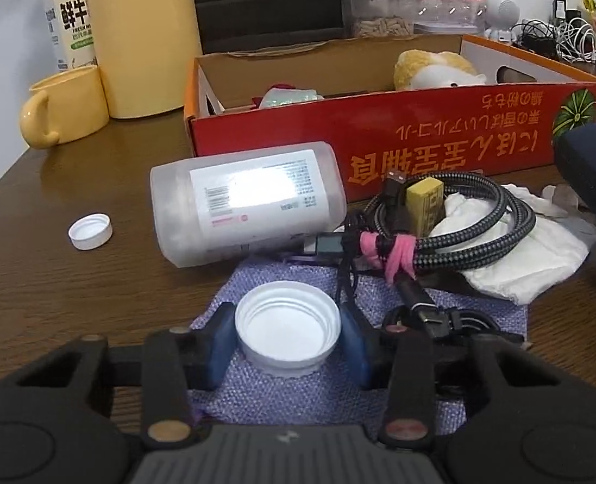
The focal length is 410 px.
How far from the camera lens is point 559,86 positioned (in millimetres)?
236

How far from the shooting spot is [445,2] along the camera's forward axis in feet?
2.018

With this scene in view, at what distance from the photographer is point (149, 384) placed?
0.075m

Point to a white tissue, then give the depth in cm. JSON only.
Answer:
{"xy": [525, 252], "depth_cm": 16.8}

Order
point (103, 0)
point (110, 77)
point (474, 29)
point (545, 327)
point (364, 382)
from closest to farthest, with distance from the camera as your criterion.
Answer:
point (364, 382)
point (545, 327)
point (103, 0)
point (110, 77)
point (474, 29)

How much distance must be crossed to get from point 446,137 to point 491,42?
0.240 meters

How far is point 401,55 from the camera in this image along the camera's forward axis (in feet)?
1.252

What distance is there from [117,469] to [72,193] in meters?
0.317

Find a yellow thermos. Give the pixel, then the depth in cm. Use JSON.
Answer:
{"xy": [140, 13], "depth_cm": 38.6}

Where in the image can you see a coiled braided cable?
(454, 225)

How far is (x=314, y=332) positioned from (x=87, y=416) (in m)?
0.089

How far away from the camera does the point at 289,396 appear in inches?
5.45

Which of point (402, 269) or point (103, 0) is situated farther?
point (103, 0)

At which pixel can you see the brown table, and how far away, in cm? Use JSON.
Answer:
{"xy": [20, 274], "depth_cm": 22.2}

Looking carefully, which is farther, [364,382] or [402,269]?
[402,269]

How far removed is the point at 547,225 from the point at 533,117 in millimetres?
110

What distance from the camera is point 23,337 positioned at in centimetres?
17.7

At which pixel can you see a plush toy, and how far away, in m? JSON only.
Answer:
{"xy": [435, 68], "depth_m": 0.350}

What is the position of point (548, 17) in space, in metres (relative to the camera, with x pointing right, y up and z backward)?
(0.585, 0.504, -0.696)

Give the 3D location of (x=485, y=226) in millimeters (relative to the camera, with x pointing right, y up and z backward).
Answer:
(86, 6, -172)

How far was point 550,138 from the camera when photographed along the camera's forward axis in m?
0.262

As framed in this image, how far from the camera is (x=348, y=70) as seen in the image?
0.423 m

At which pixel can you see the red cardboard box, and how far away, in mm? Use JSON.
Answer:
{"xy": [400, 133], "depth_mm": 230}
